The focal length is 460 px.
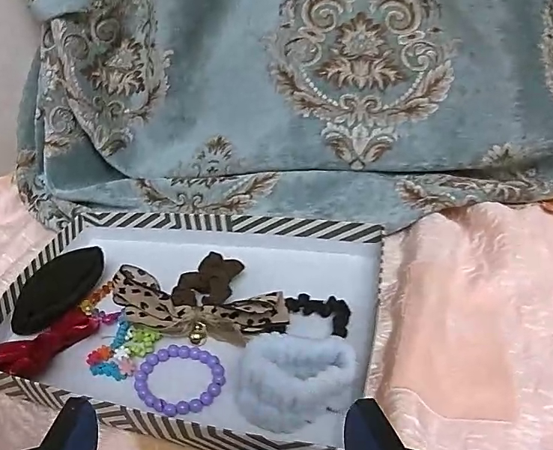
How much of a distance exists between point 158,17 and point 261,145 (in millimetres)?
195

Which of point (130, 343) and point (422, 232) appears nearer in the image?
point (130, 343)

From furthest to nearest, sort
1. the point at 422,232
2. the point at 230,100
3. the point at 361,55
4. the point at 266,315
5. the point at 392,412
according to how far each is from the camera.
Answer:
the point at 230,100 > the point at 361,55 > the point at 422,232 > the point at 266,315 > the point at 392,412

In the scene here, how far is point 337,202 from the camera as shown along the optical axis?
1.644ft

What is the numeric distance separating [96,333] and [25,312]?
0.07 m

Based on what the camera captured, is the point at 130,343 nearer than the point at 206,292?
Yes

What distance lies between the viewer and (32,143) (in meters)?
0.56

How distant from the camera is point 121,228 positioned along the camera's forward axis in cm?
48.3

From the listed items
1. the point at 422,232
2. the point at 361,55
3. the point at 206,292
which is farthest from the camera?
the point at 361,55

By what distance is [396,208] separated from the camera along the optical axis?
47.3 cm

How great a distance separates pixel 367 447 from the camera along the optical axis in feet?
0.31

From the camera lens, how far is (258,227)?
44.3cm

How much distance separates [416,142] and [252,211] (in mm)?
198

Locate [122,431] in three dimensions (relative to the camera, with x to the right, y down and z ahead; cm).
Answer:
(-10.6, 14.3, 28.7)

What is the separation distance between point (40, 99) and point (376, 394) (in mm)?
551

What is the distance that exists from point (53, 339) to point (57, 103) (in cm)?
33.7

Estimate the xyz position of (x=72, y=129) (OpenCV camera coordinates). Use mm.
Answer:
(-261, -132, 553)

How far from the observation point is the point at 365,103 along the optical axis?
0.50m

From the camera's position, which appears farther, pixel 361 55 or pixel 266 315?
pixel 361 55

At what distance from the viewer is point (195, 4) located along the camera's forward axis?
48.8 centimetres

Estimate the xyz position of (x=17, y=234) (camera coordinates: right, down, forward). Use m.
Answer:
(-0.341, 0.004, 0.545)

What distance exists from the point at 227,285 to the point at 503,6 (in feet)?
1.30

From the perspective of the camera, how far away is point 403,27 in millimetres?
467
